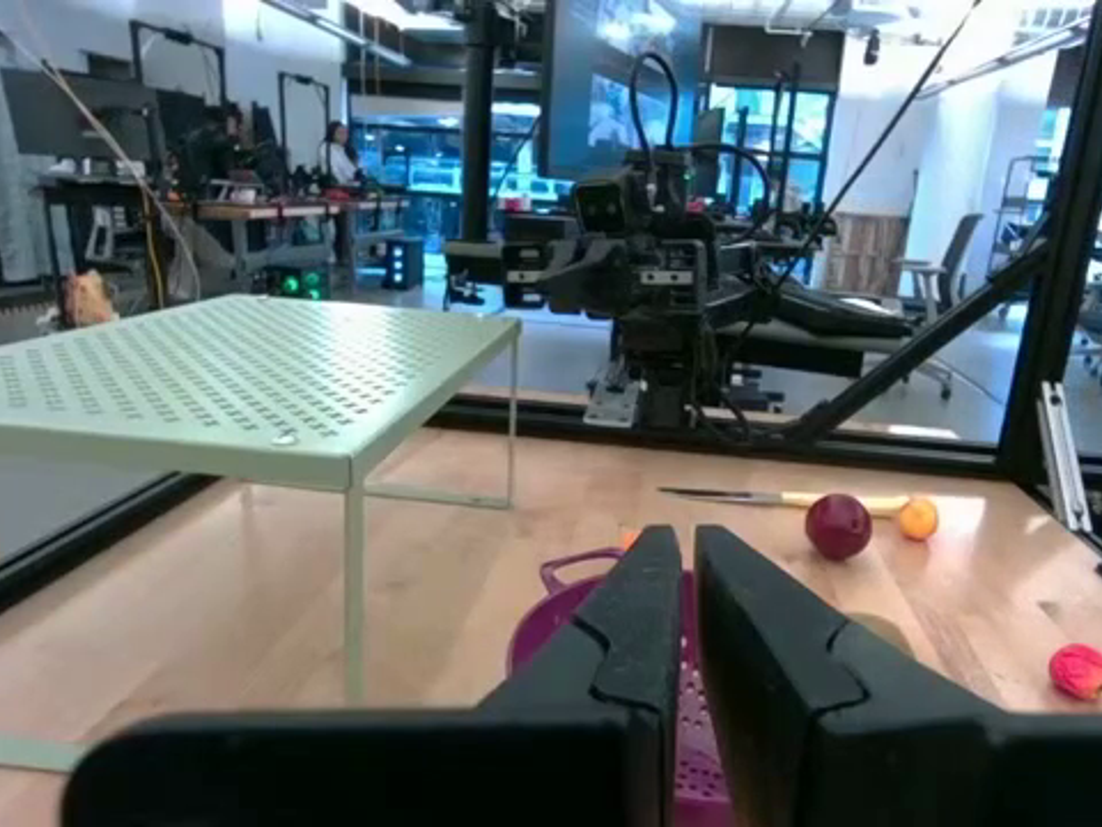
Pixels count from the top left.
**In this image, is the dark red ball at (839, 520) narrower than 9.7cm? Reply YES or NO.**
YES.

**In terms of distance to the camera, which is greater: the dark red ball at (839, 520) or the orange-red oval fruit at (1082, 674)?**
The dark red ball.

